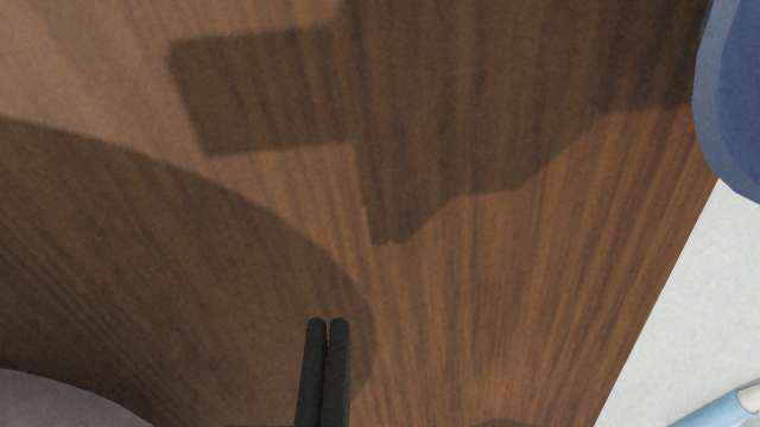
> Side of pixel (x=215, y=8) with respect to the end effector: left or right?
It's left for pixel (x=215, y=8).
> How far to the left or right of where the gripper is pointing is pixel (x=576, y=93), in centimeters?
Best guess: 4.4 cm to the right.
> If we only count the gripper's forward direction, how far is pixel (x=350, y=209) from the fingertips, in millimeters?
Estimated 22 mm.
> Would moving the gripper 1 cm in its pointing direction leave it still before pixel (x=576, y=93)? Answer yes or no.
yes
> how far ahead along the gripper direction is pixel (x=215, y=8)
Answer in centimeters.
1.2 cm along the approach axis.
